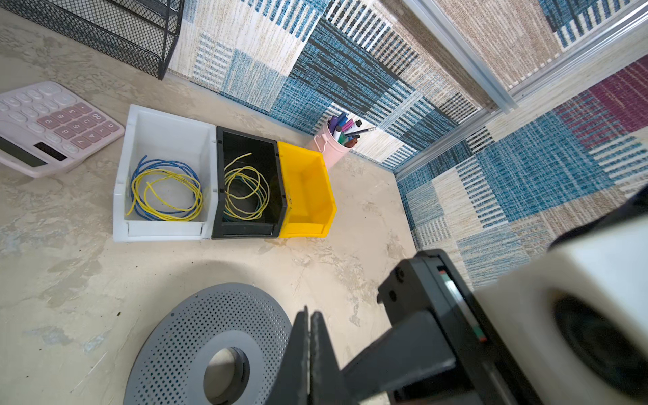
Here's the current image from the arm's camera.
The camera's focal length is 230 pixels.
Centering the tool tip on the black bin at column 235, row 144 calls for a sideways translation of 0.142 meters to the left.
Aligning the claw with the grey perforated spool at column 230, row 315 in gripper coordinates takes 0.105 meters to the left and 0.181 meters down.
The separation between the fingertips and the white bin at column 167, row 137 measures 0.406 meters.
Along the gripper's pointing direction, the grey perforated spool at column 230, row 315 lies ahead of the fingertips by 0.143 meters.
